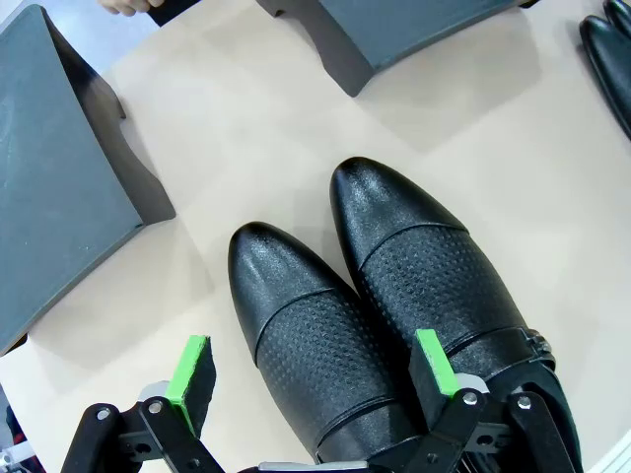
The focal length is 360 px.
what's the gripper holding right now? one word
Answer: Nothing
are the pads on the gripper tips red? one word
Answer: No
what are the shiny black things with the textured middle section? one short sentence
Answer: They are a pair of black dress shoes.
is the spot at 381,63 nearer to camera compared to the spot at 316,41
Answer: yes
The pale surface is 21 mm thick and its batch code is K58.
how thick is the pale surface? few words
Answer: 21 mm thick
